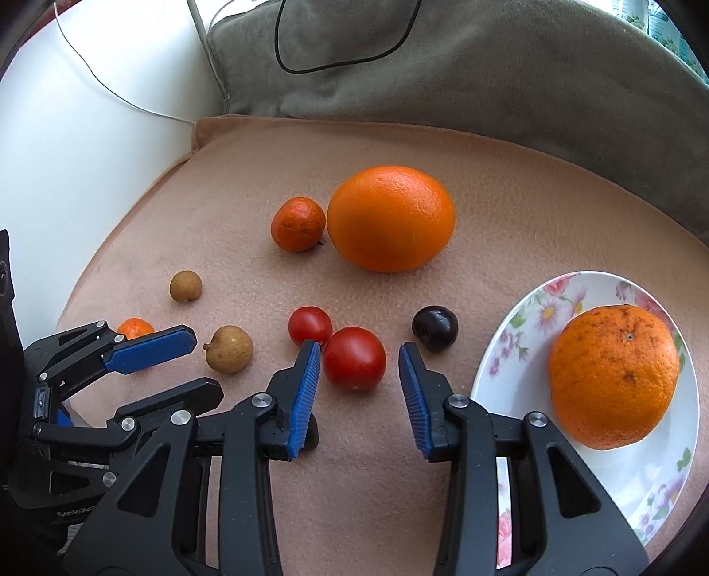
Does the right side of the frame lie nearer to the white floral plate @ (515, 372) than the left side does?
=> yes
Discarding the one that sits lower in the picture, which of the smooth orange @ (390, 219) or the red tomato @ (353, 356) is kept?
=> the smooth orange
